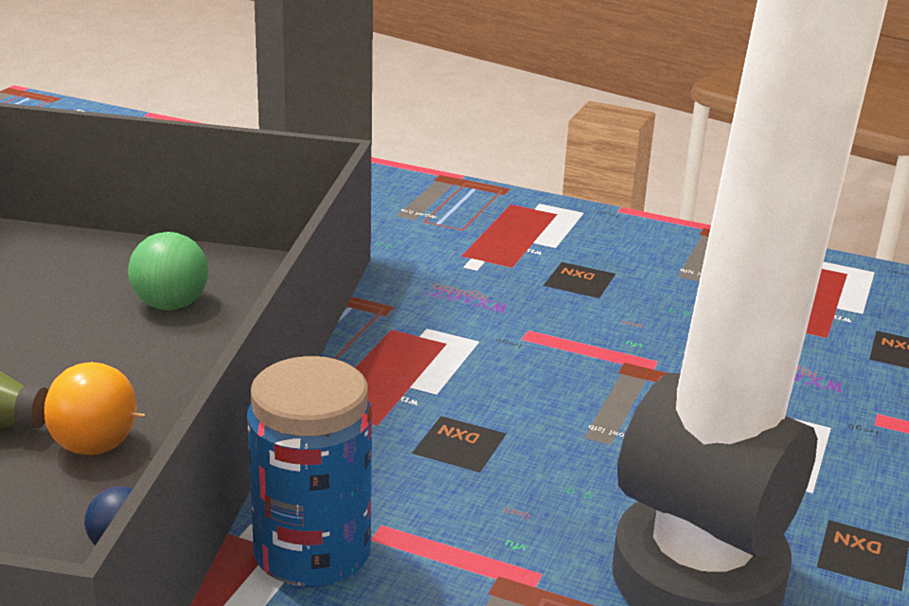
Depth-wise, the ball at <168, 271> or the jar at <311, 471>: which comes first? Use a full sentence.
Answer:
For the ball at <168, 271> versus the jar at <311, 471>, closer to the camera is the jar.
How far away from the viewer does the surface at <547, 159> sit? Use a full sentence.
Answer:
The distance from the camera to the surface at <547, 159> is 3188 mm.
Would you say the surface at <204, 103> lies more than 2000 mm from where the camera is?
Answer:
Yes.
